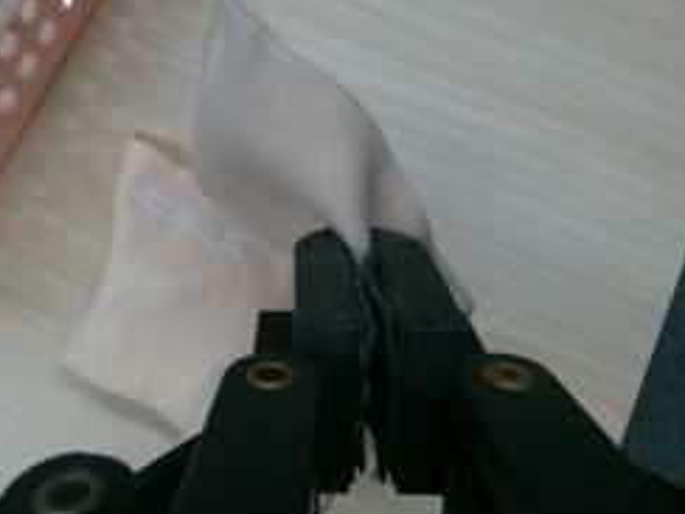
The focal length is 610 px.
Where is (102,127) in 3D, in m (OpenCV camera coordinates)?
(-0.096, -0.052, 0.236)

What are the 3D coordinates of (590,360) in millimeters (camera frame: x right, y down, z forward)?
(90, 38, 231)

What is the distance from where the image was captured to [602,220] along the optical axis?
0.239 meters

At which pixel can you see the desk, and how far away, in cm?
(551, 74), 24.8 cm

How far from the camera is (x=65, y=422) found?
0.218 metres

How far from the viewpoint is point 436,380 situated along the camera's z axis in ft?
0.243

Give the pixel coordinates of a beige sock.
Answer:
(284, 139)

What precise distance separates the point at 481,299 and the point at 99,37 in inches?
7.27

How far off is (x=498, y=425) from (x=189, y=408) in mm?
168

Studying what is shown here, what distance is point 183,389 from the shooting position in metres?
0.212

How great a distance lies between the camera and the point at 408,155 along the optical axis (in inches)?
9.43

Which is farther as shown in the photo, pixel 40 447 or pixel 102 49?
pixel 102 49

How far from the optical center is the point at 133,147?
217mm

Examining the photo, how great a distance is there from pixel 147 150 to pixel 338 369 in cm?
16.5

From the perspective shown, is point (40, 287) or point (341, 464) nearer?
point (341, 464)

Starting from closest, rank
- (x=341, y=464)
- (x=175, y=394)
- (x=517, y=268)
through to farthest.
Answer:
1. (x=341, y=464)
2. (x=175, y=394)
3. (x=517, y=268)

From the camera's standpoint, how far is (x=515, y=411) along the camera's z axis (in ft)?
0.209

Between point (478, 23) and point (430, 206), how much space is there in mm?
80

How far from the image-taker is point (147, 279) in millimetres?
215
